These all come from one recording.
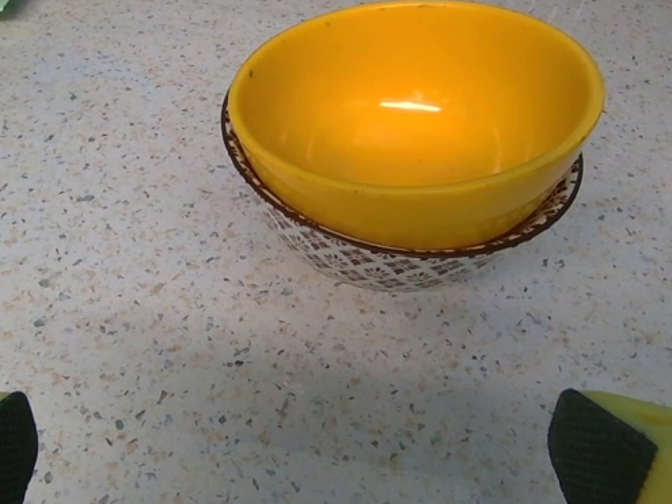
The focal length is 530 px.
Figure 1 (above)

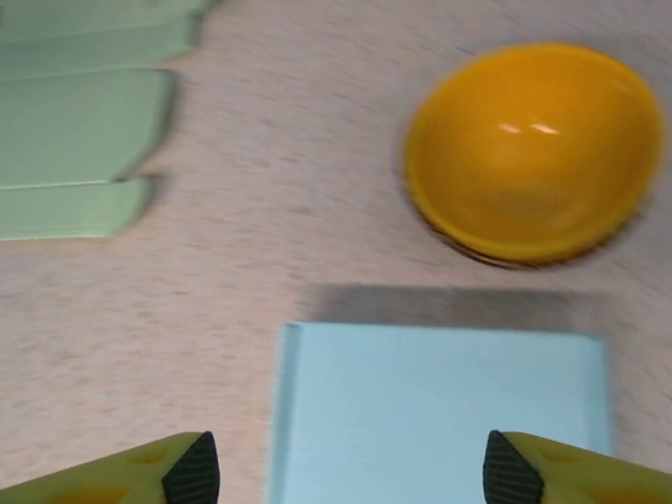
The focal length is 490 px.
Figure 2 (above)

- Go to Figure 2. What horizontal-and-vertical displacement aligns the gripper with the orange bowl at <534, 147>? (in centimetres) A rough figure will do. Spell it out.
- ten centimetres to the right; two centimetres up
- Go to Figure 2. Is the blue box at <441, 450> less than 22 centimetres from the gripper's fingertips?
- yes
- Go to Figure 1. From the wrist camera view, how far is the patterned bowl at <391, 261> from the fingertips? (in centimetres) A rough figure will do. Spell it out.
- six centimetres
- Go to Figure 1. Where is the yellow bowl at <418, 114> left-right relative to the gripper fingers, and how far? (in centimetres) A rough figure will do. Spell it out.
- five centimetres to the right
